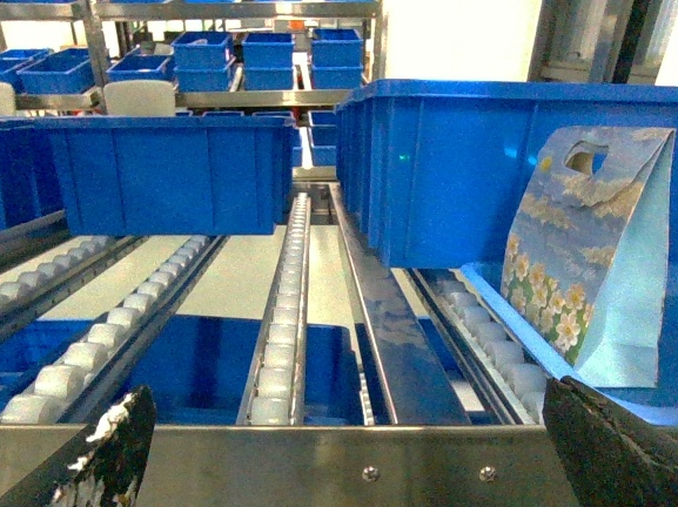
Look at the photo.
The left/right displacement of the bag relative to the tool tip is 157 millimetres right.
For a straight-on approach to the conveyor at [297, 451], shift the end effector 16 millimetres left and 116 millimetres down.
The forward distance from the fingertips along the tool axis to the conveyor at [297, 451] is 84 millimetres.
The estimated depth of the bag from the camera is 286 millimetres.
